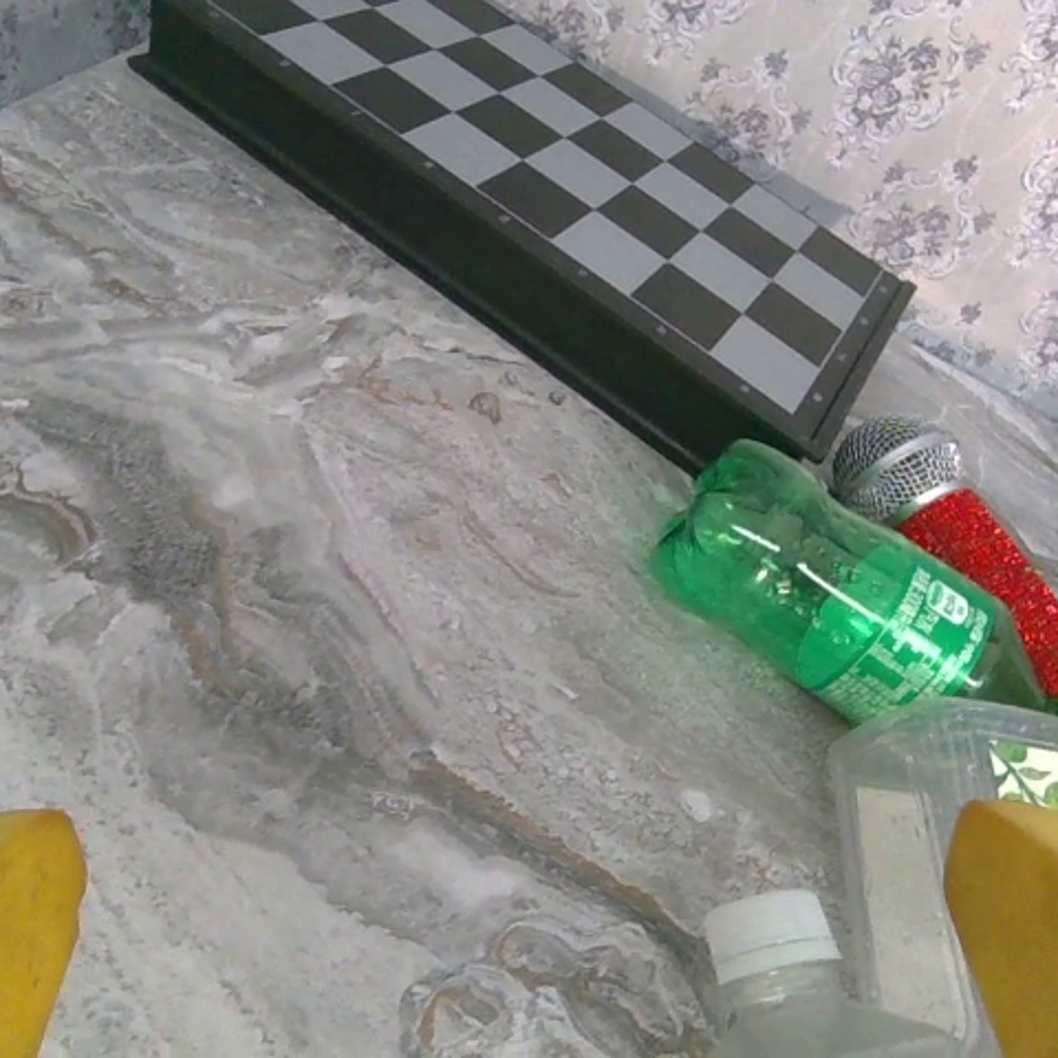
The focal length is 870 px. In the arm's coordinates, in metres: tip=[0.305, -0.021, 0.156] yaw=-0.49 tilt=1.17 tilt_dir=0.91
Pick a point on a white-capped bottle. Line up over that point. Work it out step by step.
White-capped bottle: pixel (783, 1003)
Where the gripper would land: (287, 1054)
Error right in the picture ≈ 0.109 m
Error up in the picture ≈ 0.012 m
Picture right, in the arm's axes = (cos(yaw), sin(yaw)) = (cos(-0.49), sin(-0.49)) = (0.882, -0.471)
Picture up, in the arm's axes = (-sin(yaw), cos(yaw)) = (0.471, 0.882)
Move = error right · picture right + error up · picture up = 0.109 · (0.882, -0.471) + 0.012 · (0.471, 0.882) = (0.102, -0.041) m
Goal = tip + move = (0.305, -0.021) + (0.102, -0.041) = (0.407, -0.062) m
Distance to move = √(0.102² + (-0.041)²) = 0.110 m
Already lined up (within 0.02 m)? 0.110 ≥ 0.02, so no
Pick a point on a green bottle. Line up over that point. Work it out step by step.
Green bottle: pixel (876, 627)
Where the gripper would land: (287, 1054)
Error right in the picture ≈ 0.154 m
Error up in the picture ≈ 0.115 m
Picture right, in the arm's axes = (cos(yaw), sin(yaw)) = (cos(-0.49), sin(-0.49)) = (0.882, -0.471)
Picture up, in the arm's axes = (-sin(yaw), cos(yaw)) = (0.471, 0.882)
Move = error right · picture right + error up · picture up = 0.154 · (0.882, -0.471) + 0.115 · (0.471, 0.882) = (0.190, 0.029) m
Goal = tip + move = (0.305, -0.021) + (0.190, 0.029) = (0.495, 0.008) m
Distance to move = √(0.190² + 0.029²) = 0.192 m
Already lined up (within 0.02 m)? 0.192 ≥ 0.02, so no
